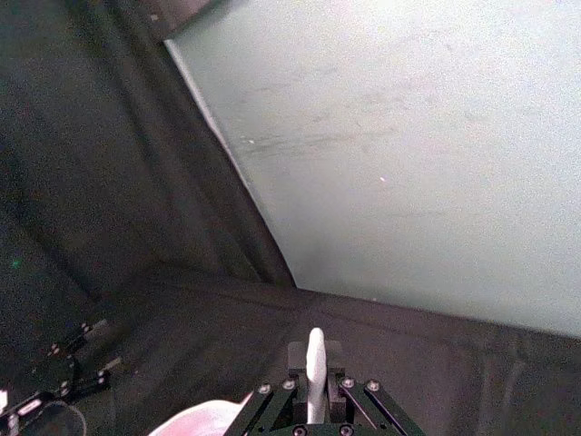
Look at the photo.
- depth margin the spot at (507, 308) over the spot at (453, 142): 14.6 cm.
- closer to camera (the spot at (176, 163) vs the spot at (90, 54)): The spot at (90, 54).
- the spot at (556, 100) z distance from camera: 50.0 cm.
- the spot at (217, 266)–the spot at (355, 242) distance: 40.0 cm.
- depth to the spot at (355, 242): 90.2 cm.
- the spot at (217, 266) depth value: 102.5 cm.
